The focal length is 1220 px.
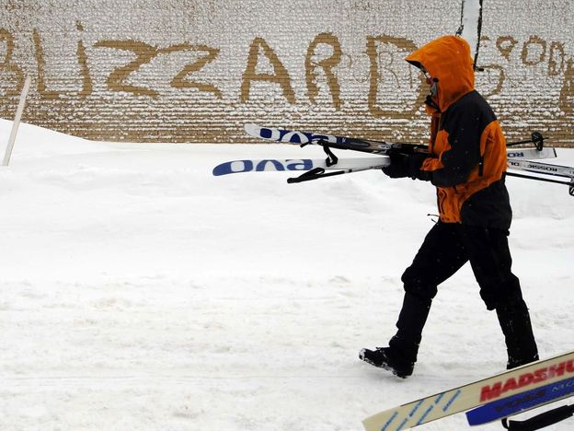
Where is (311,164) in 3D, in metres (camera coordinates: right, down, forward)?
(0.13, -0.28, 6.71)

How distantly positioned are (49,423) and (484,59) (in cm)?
1912

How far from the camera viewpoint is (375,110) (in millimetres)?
23677

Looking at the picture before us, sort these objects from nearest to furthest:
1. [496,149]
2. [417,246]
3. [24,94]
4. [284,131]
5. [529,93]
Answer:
1. [496,149]
2. [284,131]
3. [417,246]
4. [24,94]
5. [529,93]

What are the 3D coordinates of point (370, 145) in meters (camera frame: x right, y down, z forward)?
(0.49, -0.41, 7.17)

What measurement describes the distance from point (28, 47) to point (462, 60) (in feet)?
60.4

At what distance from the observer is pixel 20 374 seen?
6.30 m

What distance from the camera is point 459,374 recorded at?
262 inches

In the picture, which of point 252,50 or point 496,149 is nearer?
point 496,149

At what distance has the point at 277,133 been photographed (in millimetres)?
7047

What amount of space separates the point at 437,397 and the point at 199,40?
1969 cm

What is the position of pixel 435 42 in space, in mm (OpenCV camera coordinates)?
(723, -840, 5939)

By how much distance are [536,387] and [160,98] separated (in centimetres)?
1996

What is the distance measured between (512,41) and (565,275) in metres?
13.4

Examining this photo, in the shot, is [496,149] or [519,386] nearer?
[519,386]

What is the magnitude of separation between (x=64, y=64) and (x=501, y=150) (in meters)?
18.5

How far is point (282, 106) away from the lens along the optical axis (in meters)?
23.6

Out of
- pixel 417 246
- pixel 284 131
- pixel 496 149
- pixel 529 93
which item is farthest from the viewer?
pixel 529 93

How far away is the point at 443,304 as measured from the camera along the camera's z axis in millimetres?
8995

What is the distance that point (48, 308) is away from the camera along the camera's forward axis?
327 inches

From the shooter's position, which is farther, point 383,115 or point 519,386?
point 383,115

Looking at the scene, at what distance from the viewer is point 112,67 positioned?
76.8ft

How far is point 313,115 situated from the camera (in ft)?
77.9
